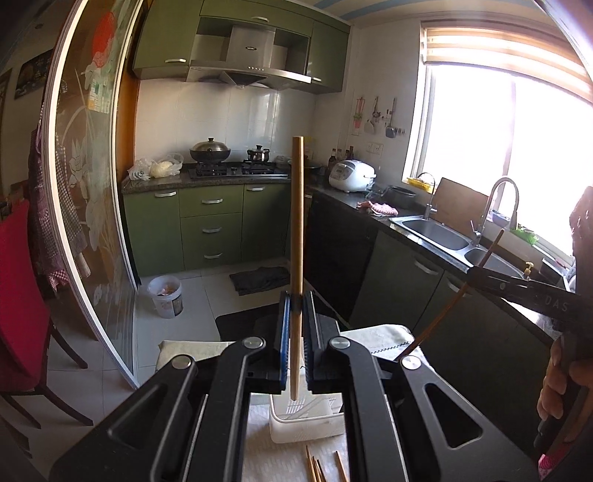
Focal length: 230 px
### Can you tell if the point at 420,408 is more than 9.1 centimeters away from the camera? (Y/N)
N

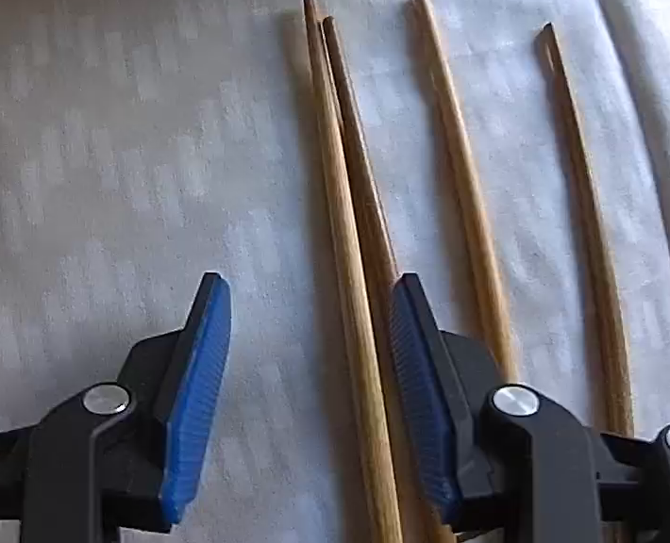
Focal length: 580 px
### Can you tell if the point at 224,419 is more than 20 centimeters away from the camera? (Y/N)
N

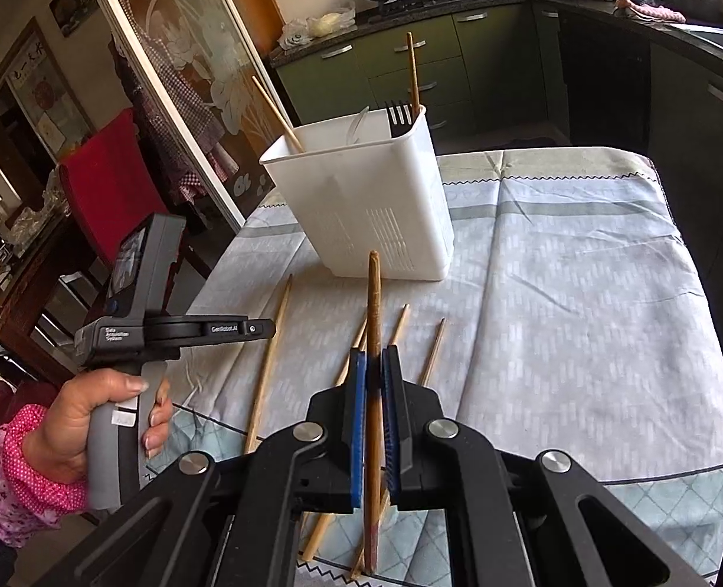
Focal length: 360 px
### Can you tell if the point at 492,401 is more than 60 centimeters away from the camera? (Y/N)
N

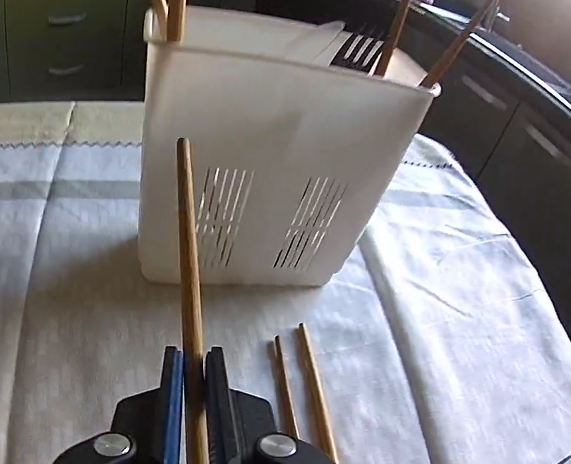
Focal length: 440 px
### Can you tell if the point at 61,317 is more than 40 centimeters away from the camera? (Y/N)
N

